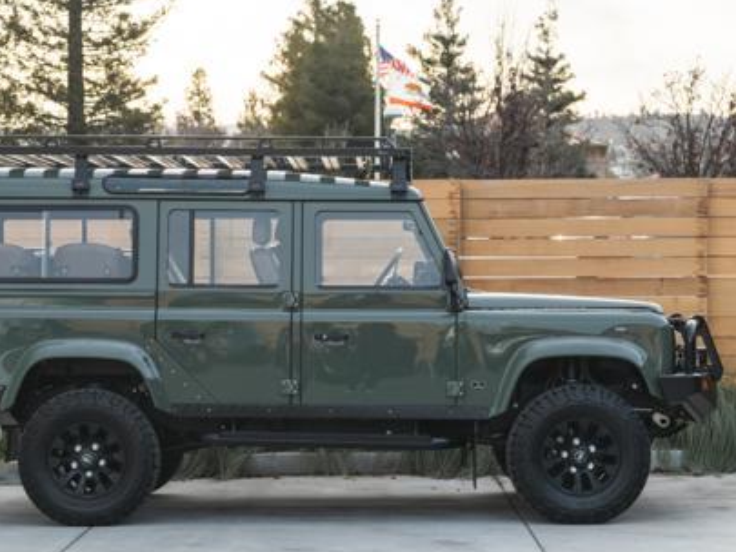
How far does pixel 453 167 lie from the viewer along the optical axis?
38765 millimetres

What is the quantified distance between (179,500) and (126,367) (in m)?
1.57

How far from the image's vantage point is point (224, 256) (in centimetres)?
1012

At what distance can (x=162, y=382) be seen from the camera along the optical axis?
1000 centimetres

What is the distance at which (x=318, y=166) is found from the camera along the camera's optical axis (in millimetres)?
12091

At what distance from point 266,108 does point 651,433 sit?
2599 inches

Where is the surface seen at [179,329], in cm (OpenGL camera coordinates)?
(-119, -34, -1001)

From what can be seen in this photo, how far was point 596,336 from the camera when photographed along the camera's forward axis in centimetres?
1014

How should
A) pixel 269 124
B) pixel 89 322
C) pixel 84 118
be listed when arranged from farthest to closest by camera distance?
pixel 269 124
pixel 84 118
pixel 89 322

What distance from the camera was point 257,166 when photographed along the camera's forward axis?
1014cm

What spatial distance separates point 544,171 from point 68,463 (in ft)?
95.8

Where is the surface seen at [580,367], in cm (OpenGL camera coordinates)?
(139, -60, -1045)

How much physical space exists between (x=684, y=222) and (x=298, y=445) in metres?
4.26

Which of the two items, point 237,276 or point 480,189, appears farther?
point 480,189

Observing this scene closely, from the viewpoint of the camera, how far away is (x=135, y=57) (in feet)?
139

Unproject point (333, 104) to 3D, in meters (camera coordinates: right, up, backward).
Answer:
(-1.46, 7.22, -67.08)

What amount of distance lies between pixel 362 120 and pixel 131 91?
80.5 feet

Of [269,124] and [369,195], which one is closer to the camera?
[369,195]

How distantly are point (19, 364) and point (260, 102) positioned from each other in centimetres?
6911

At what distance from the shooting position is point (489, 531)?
9.76 m

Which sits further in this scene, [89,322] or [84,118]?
[84,118]

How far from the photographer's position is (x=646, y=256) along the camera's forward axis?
42.2 ft

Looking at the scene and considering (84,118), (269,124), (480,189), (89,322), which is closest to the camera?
(89,322)
